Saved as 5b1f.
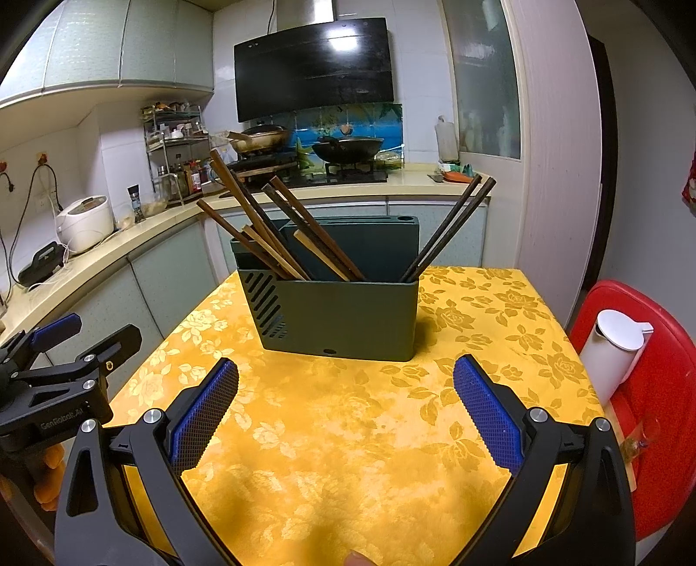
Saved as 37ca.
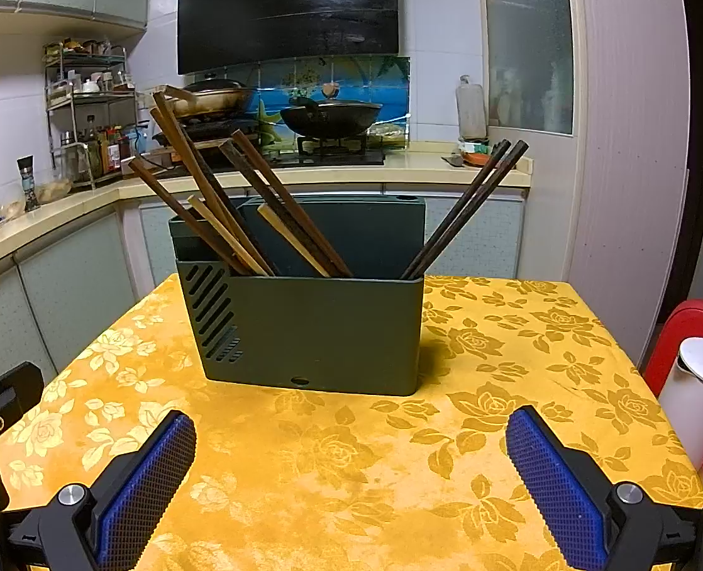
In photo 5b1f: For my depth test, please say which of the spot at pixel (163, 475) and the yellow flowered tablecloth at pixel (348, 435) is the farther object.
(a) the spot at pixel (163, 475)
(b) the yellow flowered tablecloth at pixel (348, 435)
b
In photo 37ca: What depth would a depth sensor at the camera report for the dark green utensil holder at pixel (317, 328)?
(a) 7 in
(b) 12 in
b
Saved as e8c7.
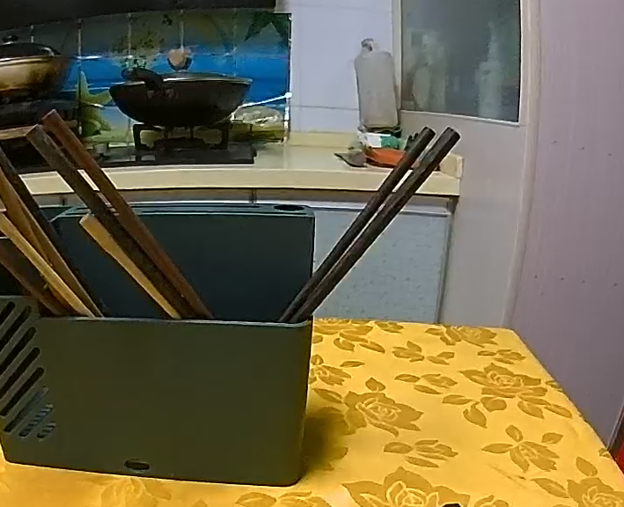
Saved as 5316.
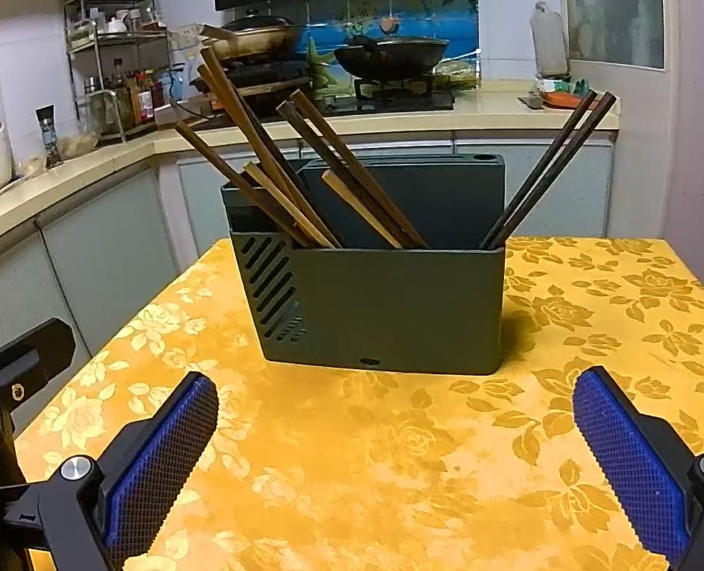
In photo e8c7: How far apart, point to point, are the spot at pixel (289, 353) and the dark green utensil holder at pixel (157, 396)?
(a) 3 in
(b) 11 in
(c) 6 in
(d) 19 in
a
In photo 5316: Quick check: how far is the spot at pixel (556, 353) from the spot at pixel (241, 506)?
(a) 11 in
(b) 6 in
a
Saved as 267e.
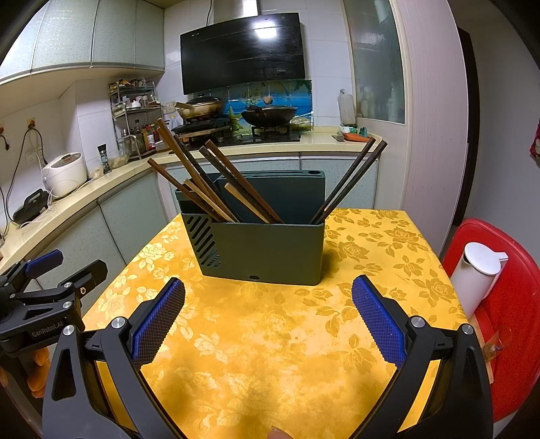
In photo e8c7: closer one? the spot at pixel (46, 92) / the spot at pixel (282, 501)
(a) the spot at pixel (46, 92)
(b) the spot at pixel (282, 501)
b
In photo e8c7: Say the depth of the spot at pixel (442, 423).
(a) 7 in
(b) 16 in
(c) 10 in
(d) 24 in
b
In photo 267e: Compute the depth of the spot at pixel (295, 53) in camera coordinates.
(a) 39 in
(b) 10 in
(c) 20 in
a
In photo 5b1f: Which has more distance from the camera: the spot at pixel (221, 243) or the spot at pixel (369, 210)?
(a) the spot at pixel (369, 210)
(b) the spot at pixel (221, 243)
b
